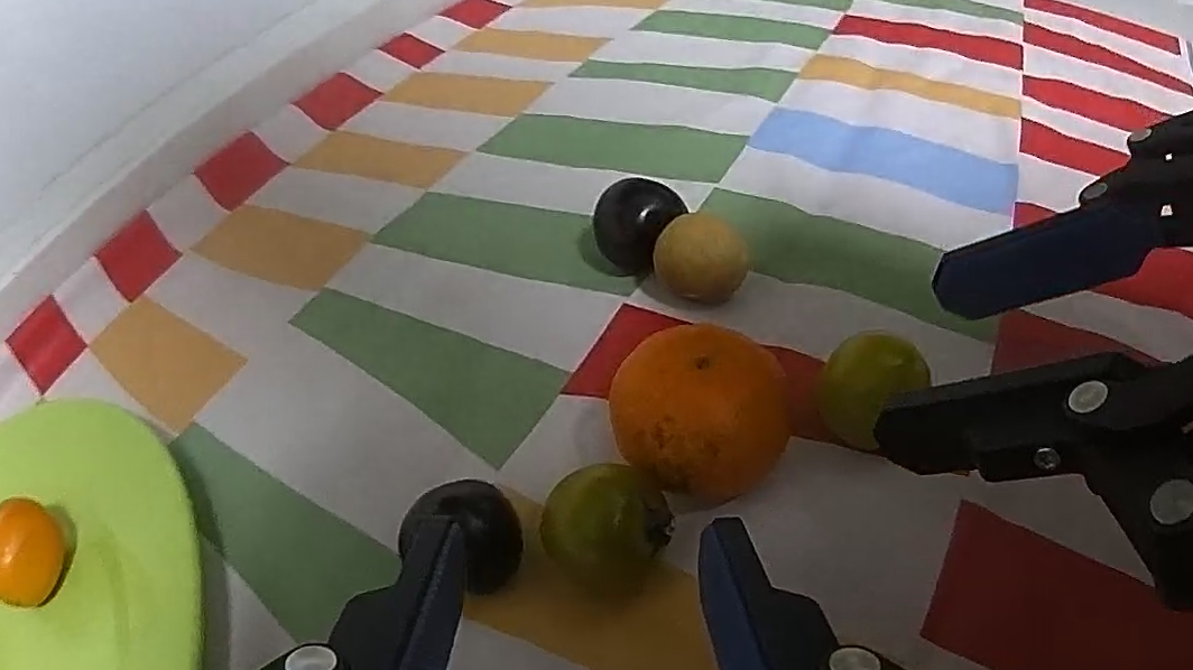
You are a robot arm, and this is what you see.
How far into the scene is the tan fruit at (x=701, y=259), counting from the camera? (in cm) The depth is 19.2 cm.
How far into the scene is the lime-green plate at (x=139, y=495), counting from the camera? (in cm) The depth is 17.2 cm.
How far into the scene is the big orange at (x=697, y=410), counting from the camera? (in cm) The depth is 14.0 cm.
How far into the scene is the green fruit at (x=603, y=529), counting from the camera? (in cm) The depth is 13.6 cm.
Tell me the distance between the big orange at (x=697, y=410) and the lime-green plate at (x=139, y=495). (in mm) 161 mm or so.
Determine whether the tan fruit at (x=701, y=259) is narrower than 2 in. Yes.
